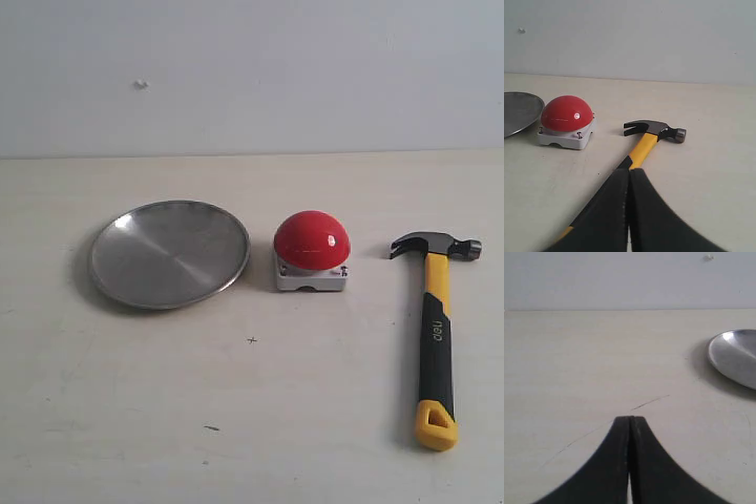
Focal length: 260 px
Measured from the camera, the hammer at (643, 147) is 16 inches away.
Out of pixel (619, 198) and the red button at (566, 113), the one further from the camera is the red button at (566, 113).
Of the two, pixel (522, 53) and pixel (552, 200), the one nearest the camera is pixel (552, 200).
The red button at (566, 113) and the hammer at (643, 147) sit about 6 inches from each other.
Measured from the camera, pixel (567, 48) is 27 inches away.
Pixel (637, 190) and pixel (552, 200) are 11 inches apart.
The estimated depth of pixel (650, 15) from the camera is 24 inches.
